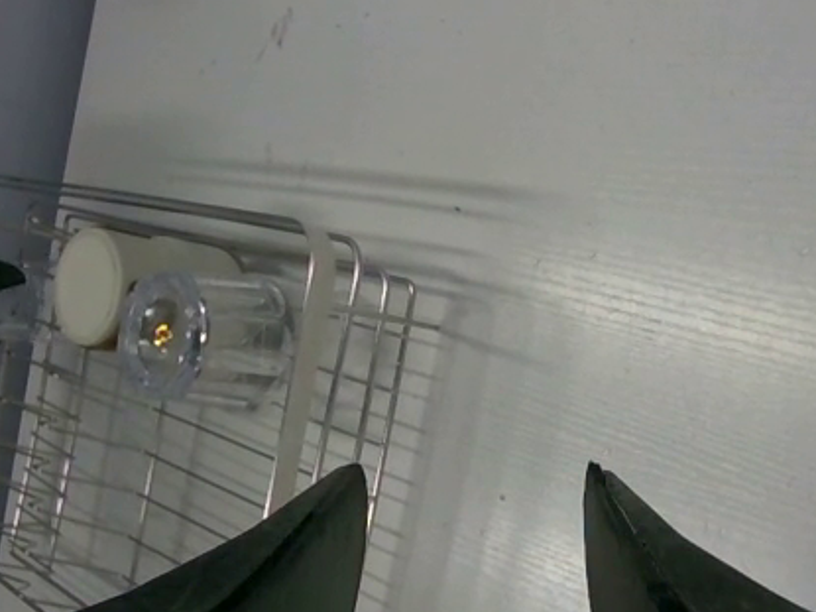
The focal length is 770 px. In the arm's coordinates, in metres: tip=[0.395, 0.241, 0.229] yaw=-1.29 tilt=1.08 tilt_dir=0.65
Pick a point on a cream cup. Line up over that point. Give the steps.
Cream cup: pixel (93, 284)
Going straight down, the gripper lands at: (773, 472)
Error right in the image: about -0.319 m
Error up in the image: about 0.098 m
Image right, in the arm's axes = (cos(yaw), sin(yaw)) = (cos(-1.29), sin(-1.29)) = (0.277, -0.961)
Image up, in the arm's axes = (-sin(yaw), cos(yaw)) = (0.961, 0.277)
Move = error right * image right + error up * image up = -0.319 * (0.277, -0.961) + 0.098 * (0.961, 0.277) = (0.006, 0.334) m
Goal = tip + move = (0.395, 0.241) + (0.006, 0.334) = (0.401, 0.575) m
Length of the move = sqrt(0.006^2 + 0.334^2) = 0.334 m
Lined up before moving (within 0.02 m)? 0.334 >= 0.02, so no
